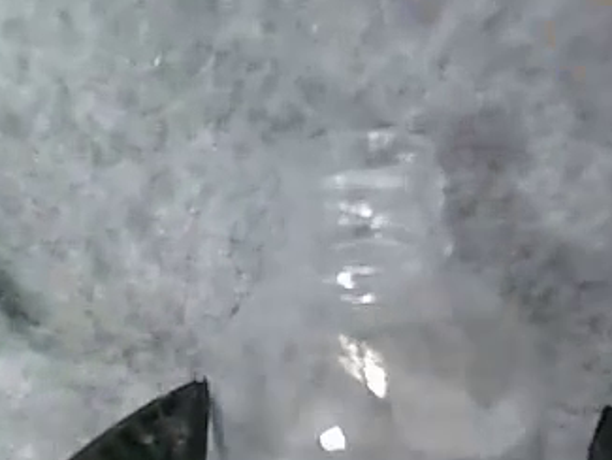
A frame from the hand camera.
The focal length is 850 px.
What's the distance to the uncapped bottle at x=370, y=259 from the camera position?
122 mm

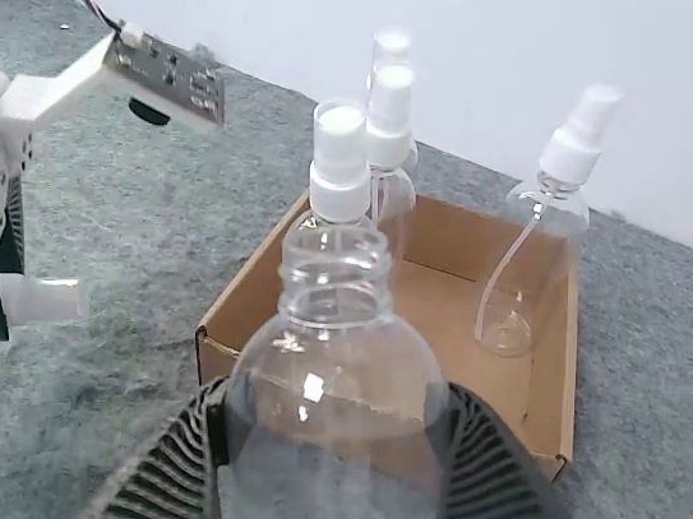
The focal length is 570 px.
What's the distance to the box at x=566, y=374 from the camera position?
247 mm

